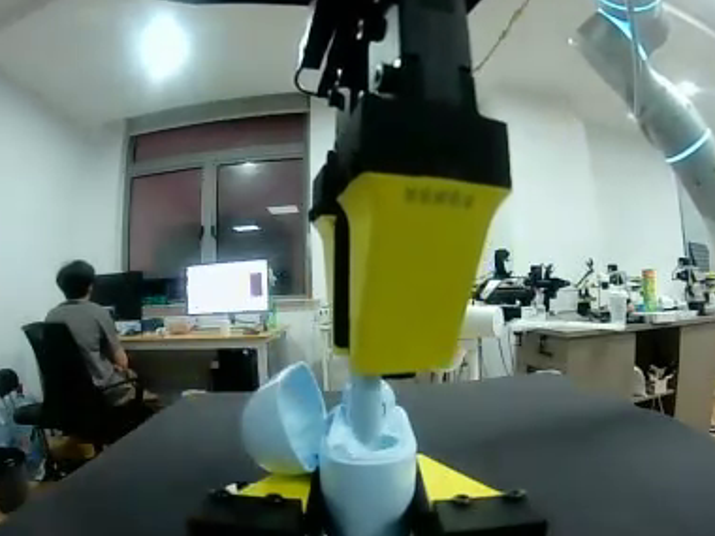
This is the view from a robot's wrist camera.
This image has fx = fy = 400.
Input: how far behind pixel (475, 236), depth-wise, is pixel (74, 236) (metres)?
Output: Around 2.32 m.
Input: Need to know the nearer one: pixel (192, 106) or pixel (636, 360).
Output: Pixel (636, 360).
Input: Which is at a greater distance from the camera, pixel (247, 352) or pixel (283, 339)?
Output: Pixel (283, 339).
Input: Looking at this photo, what's the depth of pixel (61, 254) (metres)?
Output: Around 2.22 m.
Input: What's the spatial distance between pixel (61, 254) and pixel (475, 236) (metres)?
Output: Around 3.02 m.
